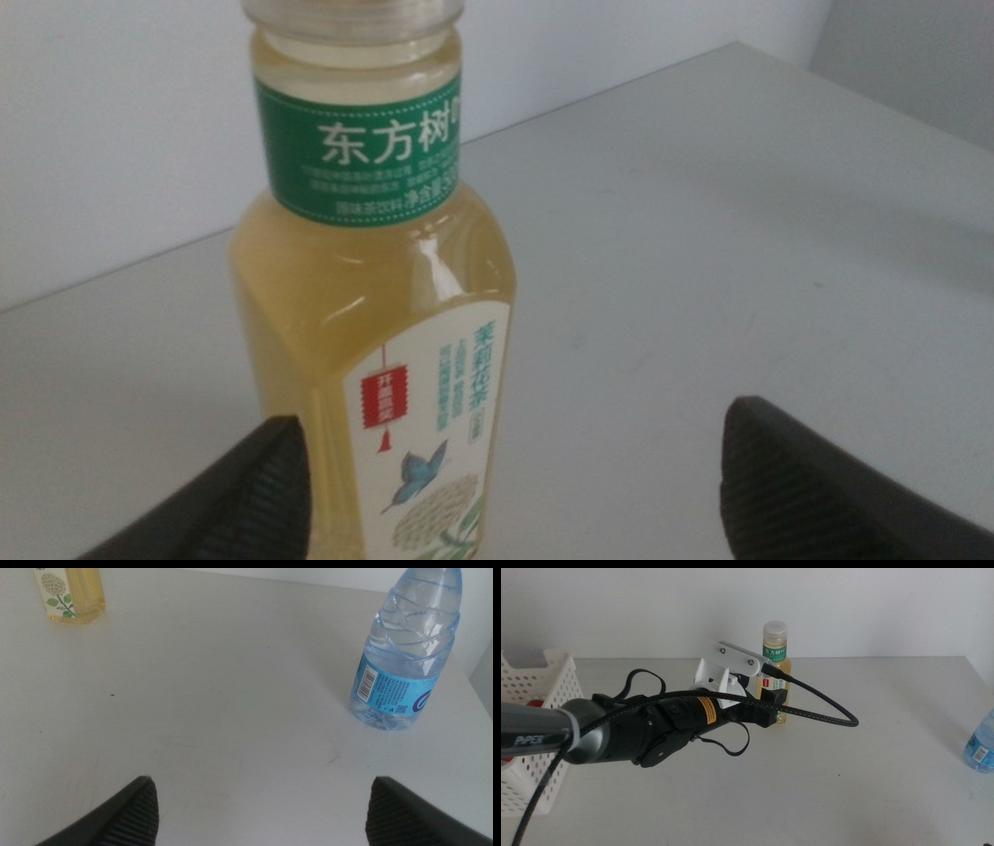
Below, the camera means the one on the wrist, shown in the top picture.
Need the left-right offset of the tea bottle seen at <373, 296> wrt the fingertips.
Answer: 0.029 m left
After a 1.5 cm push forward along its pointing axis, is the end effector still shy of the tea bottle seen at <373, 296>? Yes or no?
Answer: Yes
